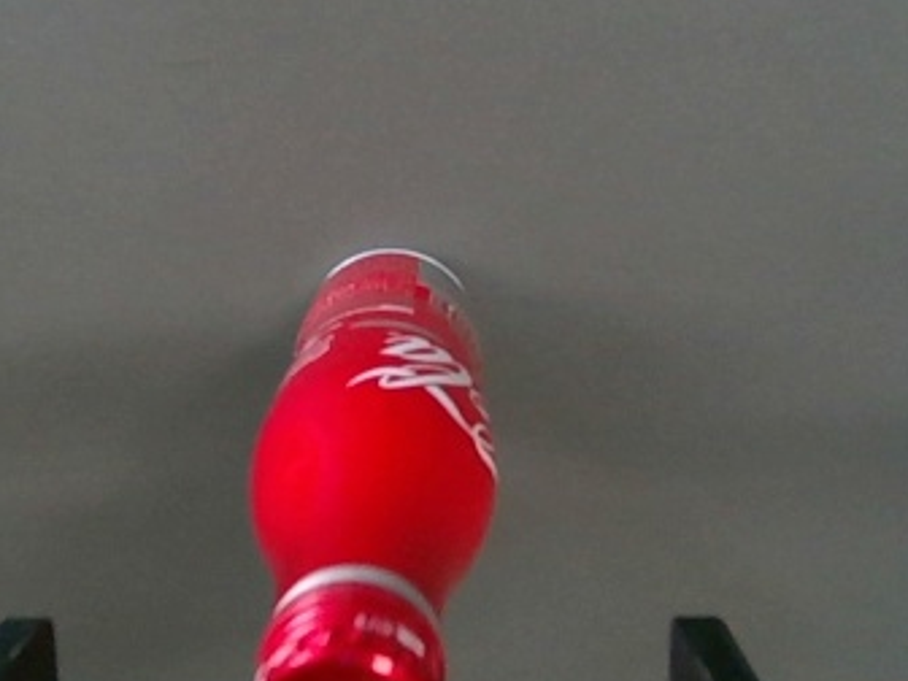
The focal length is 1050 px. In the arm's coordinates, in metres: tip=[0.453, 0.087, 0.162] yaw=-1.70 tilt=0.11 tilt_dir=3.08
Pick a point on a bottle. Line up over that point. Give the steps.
Bottle: pixel (371, 479)
Where the gripper would land: (352, 637)
Offset right in the picture ≈ 0.003 m
Offset up in the picture ≈ 0.017 m
Picture right, in the arm's axes = (cos(yaw), sin(yaw)) = (cos(-1.70), sin(-1.70)) = (-0.129, -0.992)
Picture up, in the arm's axes = (-sin(yaw), cos(yaw)) = (0.992, -0.129)
Move = offset right * picture right + offset up * picture up = 0.003 * (-0.129, -0.992) + 0.017 * (0.992, -0.129) = (0.016, -0.005) m
Goal = tip + move = (0.453, 0.087) + (0.016, -0.005) = (0.469, 0.082) m
Distance to move = sqrt(0.016^2 + (-0.005)^2) = 0.017 m
Lined up before the move (within 0.02 m)? 0.017 < 0.02, so yes
